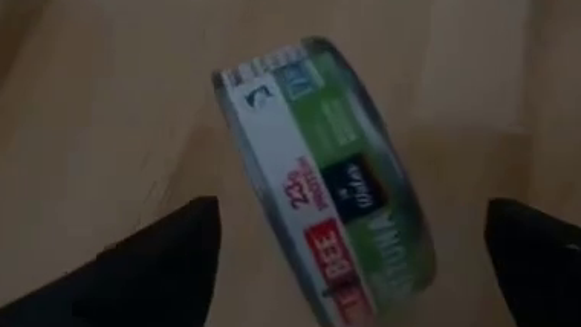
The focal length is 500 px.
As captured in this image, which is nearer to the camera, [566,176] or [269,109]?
[269,109]

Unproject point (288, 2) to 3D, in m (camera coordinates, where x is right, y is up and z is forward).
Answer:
(-0.001, 0.080, 0.241)

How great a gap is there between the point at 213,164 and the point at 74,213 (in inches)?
2.44

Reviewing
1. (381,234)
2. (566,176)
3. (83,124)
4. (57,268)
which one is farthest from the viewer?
(83,124)

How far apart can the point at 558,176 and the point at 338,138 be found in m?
0.11

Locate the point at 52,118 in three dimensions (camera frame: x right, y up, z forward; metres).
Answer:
(-0.111, 0.021, 0.237)

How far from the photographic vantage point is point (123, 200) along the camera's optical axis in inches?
8.34

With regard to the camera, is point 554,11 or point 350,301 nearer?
point 350,301

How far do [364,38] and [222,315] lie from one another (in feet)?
0.43

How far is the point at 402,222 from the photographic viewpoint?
0.12 meters

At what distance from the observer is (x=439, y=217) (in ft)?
0.60

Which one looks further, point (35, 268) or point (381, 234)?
point (35, 268)

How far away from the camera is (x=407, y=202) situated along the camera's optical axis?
116mm

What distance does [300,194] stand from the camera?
11.4cm

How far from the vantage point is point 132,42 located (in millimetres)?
248

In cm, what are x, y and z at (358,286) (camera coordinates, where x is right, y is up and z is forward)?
(1.6, -2.9, 12.0)

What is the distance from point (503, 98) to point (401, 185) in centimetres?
10.9

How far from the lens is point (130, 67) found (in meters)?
0.24

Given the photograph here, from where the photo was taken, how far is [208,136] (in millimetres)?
217

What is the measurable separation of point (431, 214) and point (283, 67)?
3.62 inches

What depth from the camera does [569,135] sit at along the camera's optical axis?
7.38 inches

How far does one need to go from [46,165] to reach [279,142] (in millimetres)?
153

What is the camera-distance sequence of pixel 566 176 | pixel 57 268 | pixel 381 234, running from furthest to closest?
pixel 57 268
pixel 566 176
pixel 381 234
